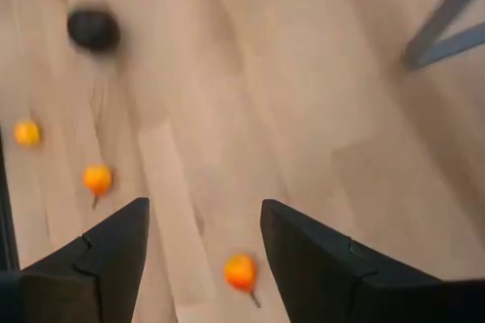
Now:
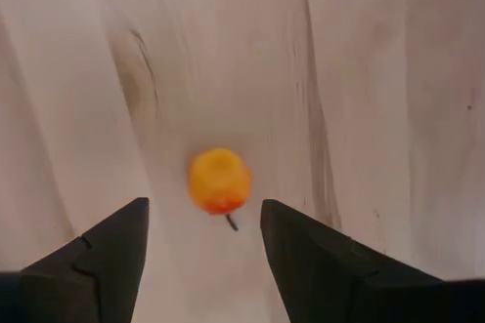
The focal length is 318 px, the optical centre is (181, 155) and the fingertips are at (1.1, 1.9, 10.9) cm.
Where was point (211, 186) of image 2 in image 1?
[235, 272]
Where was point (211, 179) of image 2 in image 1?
[234, 268]
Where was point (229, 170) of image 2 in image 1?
[243, 263]
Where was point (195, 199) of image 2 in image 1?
[228, 279]
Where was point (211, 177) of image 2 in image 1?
[234, 267]
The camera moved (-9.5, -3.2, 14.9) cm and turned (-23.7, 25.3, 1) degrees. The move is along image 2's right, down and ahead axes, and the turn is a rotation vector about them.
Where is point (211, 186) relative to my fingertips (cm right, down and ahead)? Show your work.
In image 1: (235, 272)
Lens distortion: small
With the camera's turn undone = (235, 272) rotated by (23.7, -25.3, -1) degrees = (92, 135)
Disparity in x = 92 − 211 = -119 px
Pixels from centre = 92 − 181 = -89 px
Depth = (focal length × move right − pixels from centre × move ahead) ÷ disparity = (318 × (-9.5) − (-89) × 14.9) ÷ (-119) = (-3021 − (-1326.1)) ÷ (-119) = -1694.9 ÷ (-119) = 14.2 cm
Right of the camera = (x − centre x) × depth ÷ focal length = (211 − 181) × 14.2 ÷ 318 = 1.3 cm
Down from the camera = (y − centre y) × depth ÷ focal length = (186 − 155) × 14.2 ÷ 318 = 1.4 cm
Offset = (right, down, depth) − fingertips = (1.3, 1.4, 14.2) − (1.1, 1.9, 10.9) = (0.2, -0.5, 3.3) cm
Would closing now pinch that exact spot? no
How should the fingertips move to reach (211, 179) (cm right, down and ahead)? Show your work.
In image 1: (234, 268)
Lens distortion: small
With the camera's turn undone = (234, 268) rotated by (23.7, -25.3, -1) degrees = (90, 131)
Disparity in x = 90 − 211 = -121 px
Pixels from centre = 90 − 181 = -91 px
Depth = (focal length × move right − pixels from centre × move ahead) ÷ disparity = (318 × (-9.5) − (-91) × 14.9) ÷ (-121) = (-3021 − (-1355.9)) ÷ (-121) = -1665.1 ÷ (-121) = 13.8 cm
Right of the camera = (x − centre x) × depth ÷ focal length = (211 − 181) × 13.8 ÷ 318 = 1.3 cm
Down from the camera = (y − centre y) × depth ÷ focal length = (179 − 155) × 13.8 ÷ 318 = 1.0 cm
Offset = (right, down, depth) − fingertips = (1.3, 1.0, 13.8) − (1.1, 1.9, 10.9) = (0.2, -0.9, 2.9) cm
Would closing now pinch that exact spot? no
